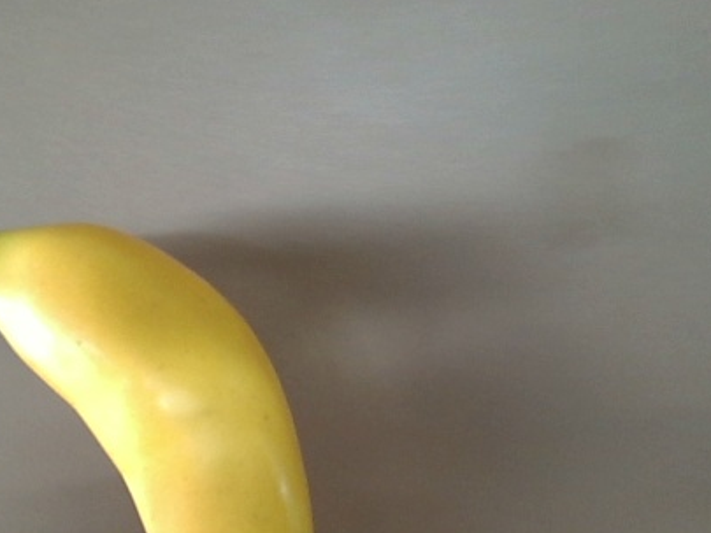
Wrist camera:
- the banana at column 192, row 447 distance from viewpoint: 11.9 centimeters
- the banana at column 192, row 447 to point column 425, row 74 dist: 13.1 centimeters
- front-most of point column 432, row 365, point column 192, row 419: point column 192, row 419
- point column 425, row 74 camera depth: 20.3 centimeters
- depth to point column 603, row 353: 21.4 centimeters
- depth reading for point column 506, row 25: 20.2 centimeters
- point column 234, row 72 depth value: 20.1 centimeters
